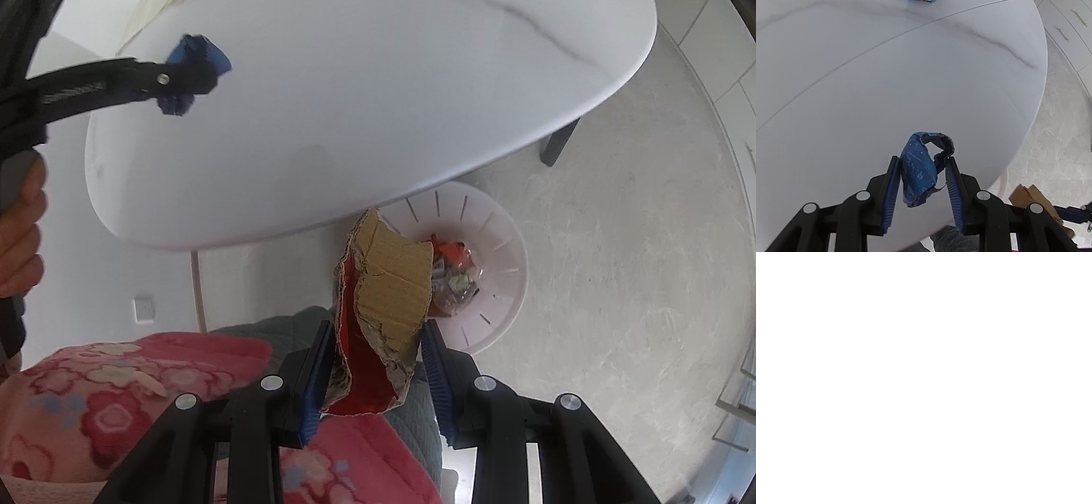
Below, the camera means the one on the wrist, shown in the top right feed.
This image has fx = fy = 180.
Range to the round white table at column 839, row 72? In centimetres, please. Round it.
Maybe 21 cm.
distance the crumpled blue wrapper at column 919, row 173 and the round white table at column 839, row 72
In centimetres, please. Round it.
Around 19 cm.
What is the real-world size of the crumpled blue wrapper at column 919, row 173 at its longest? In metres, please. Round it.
Around 0.05 m long.
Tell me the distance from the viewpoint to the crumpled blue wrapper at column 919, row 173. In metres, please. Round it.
Close to 0.10 m.
